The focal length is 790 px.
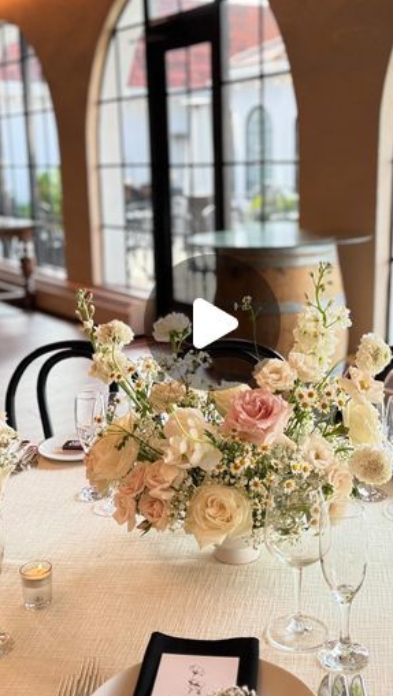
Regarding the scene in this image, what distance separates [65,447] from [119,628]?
0.79 meters

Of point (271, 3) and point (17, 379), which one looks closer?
point (17, 379)

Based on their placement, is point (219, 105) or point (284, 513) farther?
point (219, 105)

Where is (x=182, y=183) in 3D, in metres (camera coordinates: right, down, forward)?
(-0.11, -1.30, 6.24)

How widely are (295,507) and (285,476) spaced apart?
1.9 inches

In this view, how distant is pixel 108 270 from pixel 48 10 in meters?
2.44

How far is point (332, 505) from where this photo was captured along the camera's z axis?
1169 millimetres

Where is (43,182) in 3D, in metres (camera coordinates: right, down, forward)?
(-1.65, -1.78, 8.50)

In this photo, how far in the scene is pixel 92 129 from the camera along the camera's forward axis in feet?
22.8

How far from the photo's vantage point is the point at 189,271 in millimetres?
5714

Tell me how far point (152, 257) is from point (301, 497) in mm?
5645

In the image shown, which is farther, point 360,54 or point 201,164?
point 201,164

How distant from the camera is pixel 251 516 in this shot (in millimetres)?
1276

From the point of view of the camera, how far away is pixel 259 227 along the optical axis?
4.59 m

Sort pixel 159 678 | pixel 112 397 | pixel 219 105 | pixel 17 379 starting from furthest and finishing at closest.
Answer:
pixel 219 105
pixel 17 379
pixel 112 397
pixel 159 678

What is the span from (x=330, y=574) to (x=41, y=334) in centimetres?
586

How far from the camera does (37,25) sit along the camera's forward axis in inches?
291

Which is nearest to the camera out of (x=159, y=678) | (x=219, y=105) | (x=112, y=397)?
(x=159, y=678)

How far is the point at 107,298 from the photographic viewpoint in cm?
679

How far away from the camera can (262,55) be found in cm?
529

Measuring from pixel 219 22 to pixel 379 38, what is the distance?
1876 millimetres

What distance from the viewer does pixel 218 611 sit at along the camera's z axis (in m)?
1.28

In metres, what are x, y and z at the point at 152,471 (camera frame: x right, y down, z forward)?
(-0.07, 0.20, 1.27)
